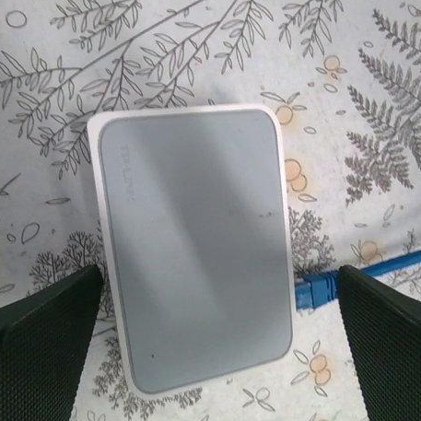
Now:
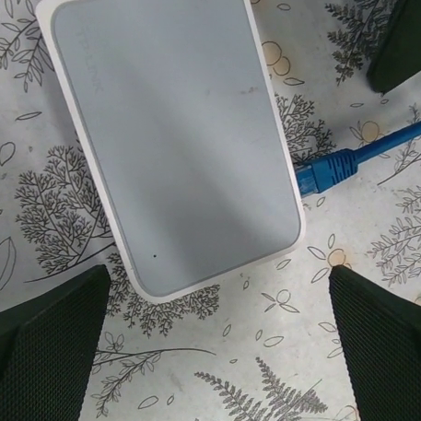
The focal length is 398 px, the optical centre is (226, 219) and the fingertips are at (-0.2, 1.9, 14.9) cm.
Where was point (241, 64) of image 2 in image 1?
[264, 191]
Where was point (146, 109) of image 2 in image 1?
[171, 221]
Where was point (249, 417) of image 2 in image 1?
out of view
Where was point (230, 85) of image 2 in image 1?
[251, 208]
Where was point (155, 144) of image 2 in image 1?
[172, 254]
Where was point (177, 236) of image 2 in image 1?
[176, 340]
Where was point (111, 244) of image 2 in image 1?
[111, 329]
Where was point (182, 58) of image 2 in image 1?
[212, 179]
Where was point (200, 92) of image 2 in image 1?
[223, 211]
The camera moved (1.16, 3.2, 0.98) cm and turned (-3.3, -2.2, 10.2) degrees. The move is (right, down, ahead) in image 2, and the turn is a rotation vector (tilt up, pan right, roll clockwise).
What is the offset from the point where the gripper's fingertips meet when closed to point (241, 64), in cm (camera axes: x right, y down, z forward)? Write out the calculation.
Match in image 1: (264, 191)
Lens distortion: small
Corrected for the turn = (264, 191) rotated by (3.3, 2.2, -10.2) degrees = (272, 160)
Disparity in y = 160 - 64 = 96 px
Pixels from centre = 160 - 219 = -59 px
Depth = (focal length * move down - pixels from centre * move ahead) / disparity = (398 * 3.2 - (-59) * 0.98) / 96 = (1273.6 - (-57.82)) / 96 = 1331.42 / 96 = 13.9 cm
Right of the camera = (x - centre x) * depth / focal length = (241 - 226) * 13.9 / 398 = 0.5 cm
Down from the camera = (y - centre y) * depth / focal length = (64 - 219) * 13.9 / 398 = -5.4 cm
From the fingertips = (right, down, depth) - fingertips = (0.5, -5.4, 13.9) - (-0.2, 1.9, 14.9) = (0.7, -7.3, -1.0) cm
Would the fingertips close on that exact spot? no
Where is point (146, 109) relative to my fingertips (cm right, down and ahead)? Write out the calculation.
Match in image 1: (171, 221)
Lens distortion: small
Corrected for the turn = (171, 221) rotated by (3.3, 2.2, -10.2) degrees = (186, 207)
Disparity in y = 207 - 109 = 98 px
Pixels from centre = 207 - 219 = -12 px
Depth = (focal length * move down - pixels from centre * move ahead) / disparity = (398 * 3.2 - (-12) * 0.98) / 98 = (1273.6 - (-11.76)) / 98 = 1285.36 / 98 = 13.1 cm
Right of the camera = (x - centre x) * depth / focal length = (146 - 226) * 13.1 / 398 = -2.6 cm
Down from the camera = (y - centre y) * depth / focal length = (109 - 219) * 13.1 / 398 = -3.6 cm
From the fingertips = (right, down, depth) - fingertips = (-2.6, -3.6, 13.1) - (-0.2, 1.9, 14.9) = (-2.4, -5.5, -1.8) cm
Would the fingertips close on that exact spot? no
